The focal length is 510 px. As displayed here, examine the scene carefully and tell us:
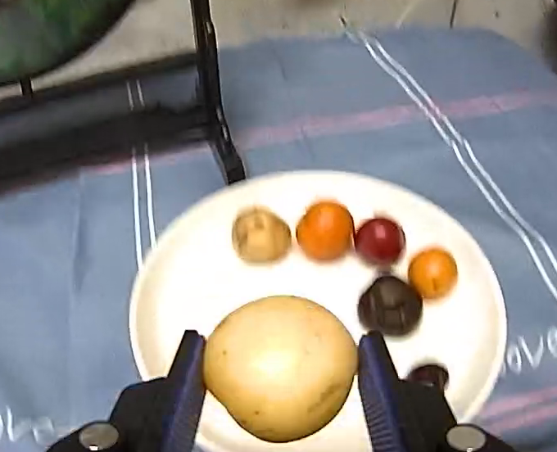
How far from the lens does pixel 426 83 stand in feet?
1.80

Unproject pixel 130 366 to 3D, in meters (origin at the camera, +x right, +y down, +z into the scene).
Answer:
(-0.103, 0.098, 0.331)

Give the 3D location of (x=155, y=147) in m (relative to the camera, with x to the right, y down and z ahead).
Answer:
(-0.129, -0.082, 0.514)

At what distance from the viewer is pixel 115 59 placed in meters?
1.08

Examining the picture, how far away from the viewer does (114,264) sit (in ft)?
1.30

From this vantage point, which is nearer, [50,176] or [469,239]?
[469,239]

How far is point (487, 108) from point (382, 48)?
0.559ft

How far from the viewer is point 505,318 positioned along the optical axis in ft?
1.01

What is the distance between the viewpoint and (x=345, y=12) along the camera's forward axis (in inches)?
43.85

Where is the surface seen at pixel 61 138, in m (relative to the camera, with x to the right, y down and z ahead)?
(-0.210, -0.084, 0.452)

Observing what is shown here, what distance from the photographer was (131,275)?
15.37 inches

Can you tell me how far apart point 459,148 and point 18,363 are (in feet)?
1.43

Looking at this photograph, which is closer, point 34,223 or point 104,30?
point 104,30

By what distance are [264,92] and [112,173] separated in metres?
0.20

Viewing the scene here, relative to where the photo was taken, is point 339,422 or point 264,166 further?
point 264,166

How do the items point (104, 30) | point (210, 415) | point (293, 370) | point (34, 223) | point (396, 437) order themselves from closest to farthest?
point (396, 437)
point (293, 370)
point (210, 415)
point (104, 30)
point (34, 223)

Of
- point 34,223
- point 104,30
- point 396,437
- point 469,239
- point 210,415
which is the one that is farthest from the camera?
point 34,223

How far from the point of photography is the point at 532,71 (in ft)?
1.93

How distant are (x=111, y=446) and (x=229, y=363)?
1.46 inches

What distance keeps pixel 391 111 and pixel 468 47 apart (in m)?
0.21

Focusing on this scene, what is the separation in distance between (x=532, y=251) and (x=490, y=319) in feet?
0.32

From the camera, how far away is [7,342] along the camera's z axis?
1.120 feet

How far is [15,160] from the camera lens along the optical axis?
1.461ft
